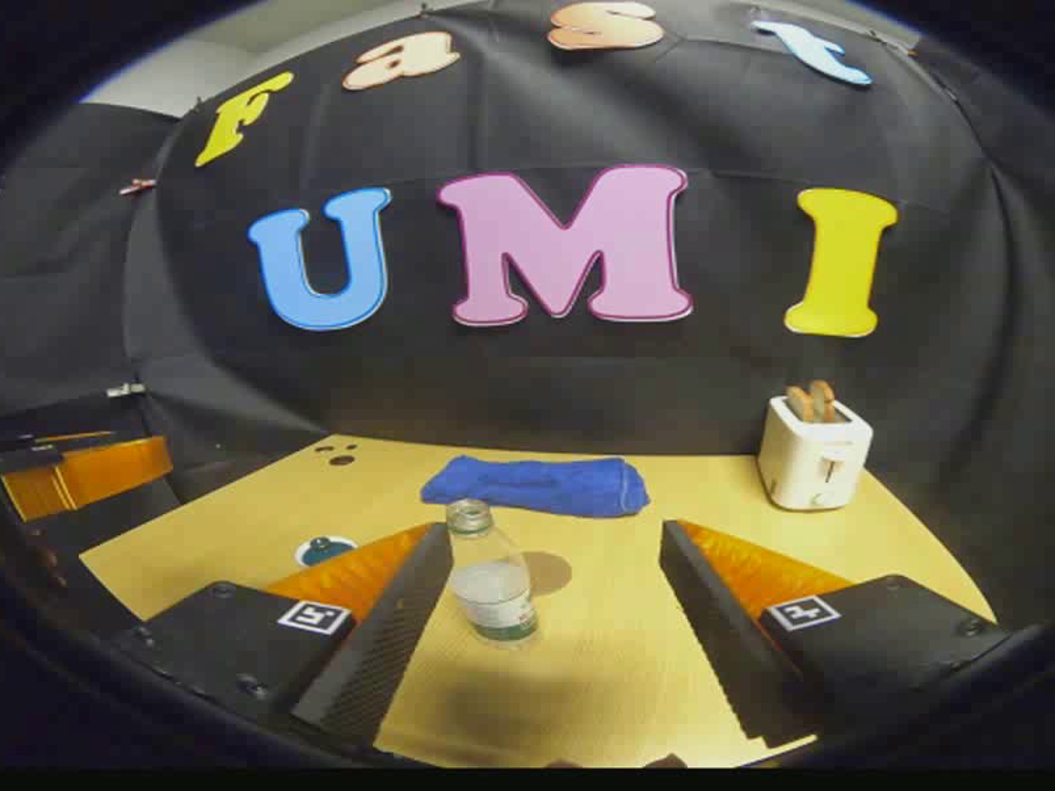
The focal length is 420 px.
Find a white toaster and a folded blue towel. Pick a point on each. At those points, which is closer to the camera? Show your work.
White toaster: pixel (814, 453), depth: about 45.9 cm
Folded blue towel: pixel (536, 486), depth: about 63.2 cm
Compare the depths: 45.9 < 63.2
Closer to the camera: white toaster
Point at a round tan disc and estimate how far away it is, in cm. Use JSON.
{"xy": [547, 571], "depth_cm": 44.2}
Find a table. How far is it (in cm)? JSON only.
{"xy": [630, 669], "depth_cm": 27.9}
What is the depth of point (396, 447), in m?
0.80
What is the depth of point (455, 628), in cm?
33.6
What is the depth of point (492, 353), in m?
0.69
